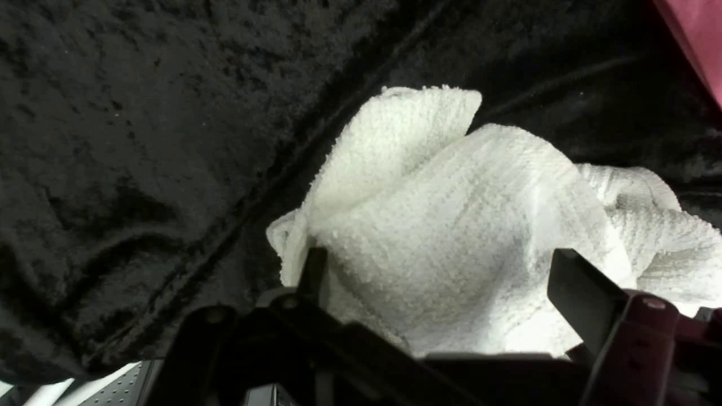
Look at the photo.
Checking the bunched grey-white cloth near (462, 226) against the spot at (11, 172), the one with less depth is the bunched grey-white cloth near (462, 226).
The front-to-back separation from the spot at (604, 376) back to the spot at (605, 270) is 9 centimeters.
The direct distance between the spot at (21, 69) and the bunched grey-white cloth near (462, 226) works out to 19 centimeters.
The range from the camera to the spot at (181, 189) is 20 centimeters.
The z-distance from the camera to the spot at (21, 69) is 17 centimeters.
